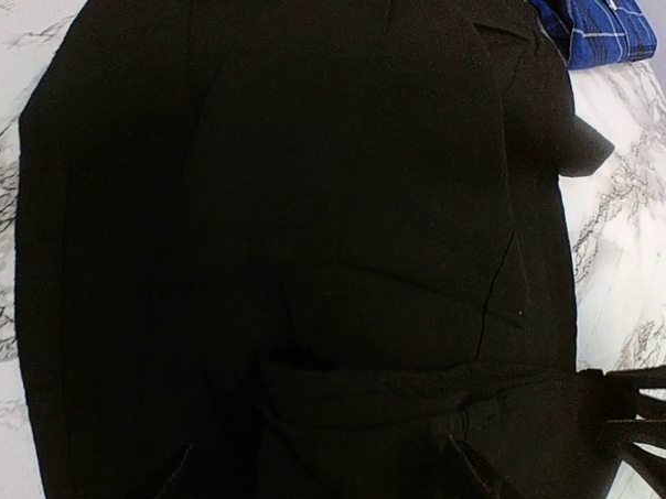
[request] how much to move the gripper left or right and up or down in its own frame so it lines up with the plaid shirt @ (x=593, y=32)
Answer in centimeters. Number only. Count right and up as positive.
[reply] [+23.0, +18.4]
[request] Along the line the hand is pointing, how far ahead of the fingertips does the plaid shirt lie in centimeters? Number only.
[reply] 21.3
